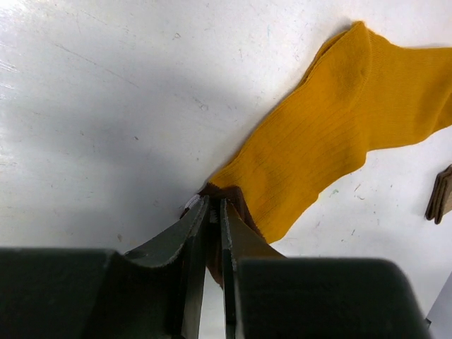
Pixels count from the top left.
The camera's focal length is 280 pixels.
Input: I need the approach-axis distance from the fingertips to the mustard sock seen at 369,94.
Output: 8.9 centimeters
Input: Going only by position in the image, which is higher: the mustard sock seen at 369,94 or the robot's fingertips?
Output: the mustard sock seen at 369,94
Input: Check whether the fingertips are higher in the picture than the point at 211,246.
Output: yes
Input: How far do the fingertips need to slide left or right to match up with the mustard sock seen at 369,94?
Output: right 10.9 centimeters
